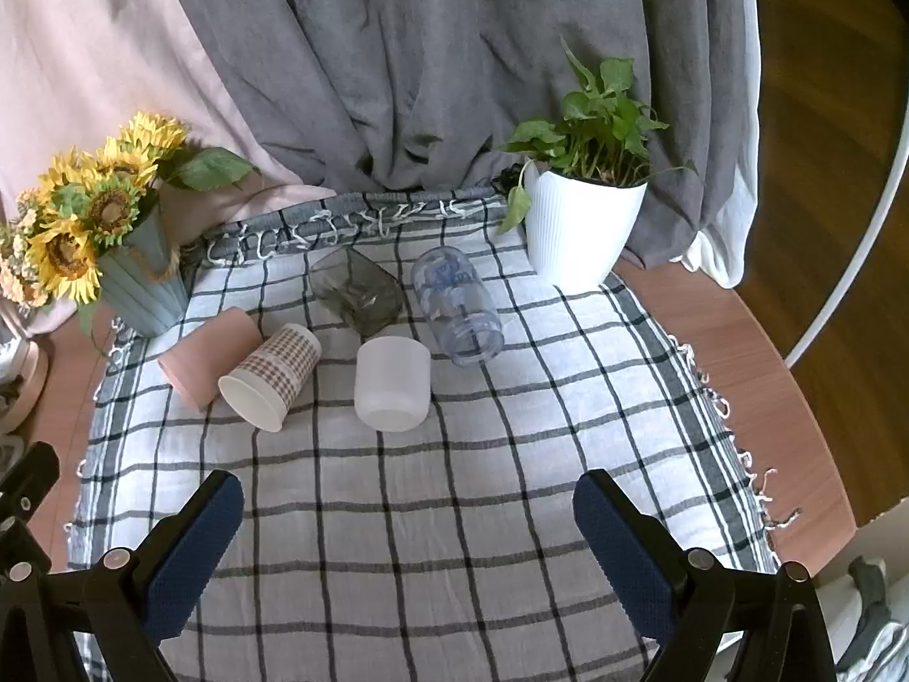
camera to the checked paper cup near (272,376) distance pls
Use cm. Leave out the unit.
34.1

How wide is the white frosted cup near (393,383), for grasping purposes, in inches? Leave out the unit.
2.5

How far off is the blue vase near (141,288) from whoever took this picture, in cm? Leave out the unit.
40.8

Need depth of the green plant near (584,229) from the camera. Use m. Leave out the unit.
0.372

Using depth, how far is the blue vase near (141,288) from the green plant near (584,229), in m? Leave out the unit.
0.511

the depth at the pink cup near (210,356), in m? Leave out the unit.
0.369

